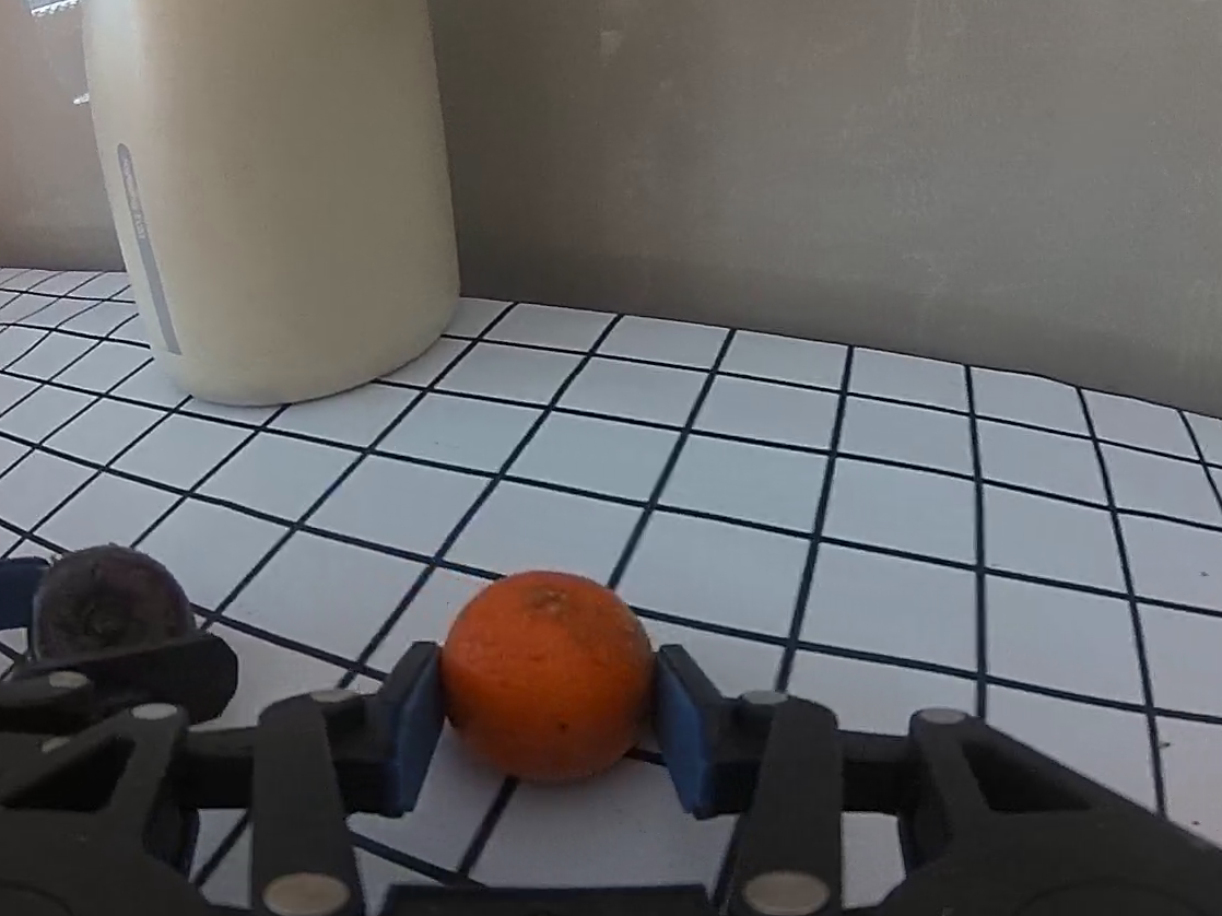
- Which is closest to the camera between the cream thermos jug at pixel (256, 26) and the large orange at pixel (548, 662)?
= large orange
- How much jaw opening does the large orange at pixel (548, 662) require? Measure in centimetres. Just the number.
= 3.3
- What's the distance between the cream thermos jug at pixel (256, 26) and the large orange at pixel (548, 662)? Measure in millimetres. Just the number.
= 207
